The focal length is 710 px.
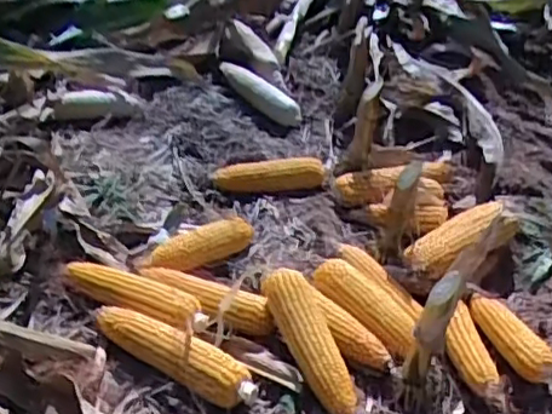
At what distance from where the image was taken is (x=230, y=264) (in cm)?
111.3

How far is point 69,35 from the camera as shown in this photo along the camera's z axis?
5.147 feet

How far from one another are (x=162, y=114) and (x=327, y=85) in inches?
15.07

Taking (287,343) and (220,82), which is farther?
(220,82)

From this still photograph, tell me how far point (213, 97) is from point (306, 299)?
71.4 cm

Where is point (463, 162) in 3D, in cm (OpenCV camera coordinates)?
(36.2, -8.5, 137.8)

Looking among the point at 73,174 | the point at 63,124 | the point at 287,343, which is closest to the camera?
the point at 287,343

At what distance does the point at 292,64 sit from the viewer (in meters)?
1.67

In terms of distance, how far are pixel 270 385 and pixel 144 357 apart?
168mm

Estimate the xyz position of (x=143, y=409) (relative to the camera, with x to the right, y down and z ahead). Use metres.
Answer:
(-0.164, 0.251, 0.884)

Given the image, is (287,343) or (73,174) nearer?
(287,343)

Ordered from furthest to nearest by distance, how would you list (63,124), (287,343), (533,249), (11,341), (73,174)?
(63,124) → (73,174) → (533,249) → (287,343) → (11,341)

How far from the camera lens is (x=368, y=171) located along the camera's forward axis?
4.301ft

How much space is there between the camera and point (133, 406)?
88.8 centimetres

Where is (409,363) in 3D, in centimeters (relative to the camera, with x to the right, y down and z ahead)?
(17.0, 20.0, 90.8)

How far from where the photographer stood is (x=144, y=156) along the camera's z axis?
1.37 metres

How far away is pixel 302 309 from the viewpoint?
0.95m

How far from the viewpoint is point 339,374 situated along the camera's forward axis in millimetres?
897

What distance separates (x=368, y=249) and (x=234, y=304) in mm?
272

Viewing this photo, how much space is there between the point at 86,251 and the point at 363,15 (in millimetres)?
1182

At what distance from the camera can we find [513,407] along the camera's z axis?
0.92 meters

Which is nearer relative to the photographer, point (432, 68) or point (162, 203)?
point (162, 203)

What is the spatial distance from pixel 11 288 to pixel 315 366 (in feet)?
1.51
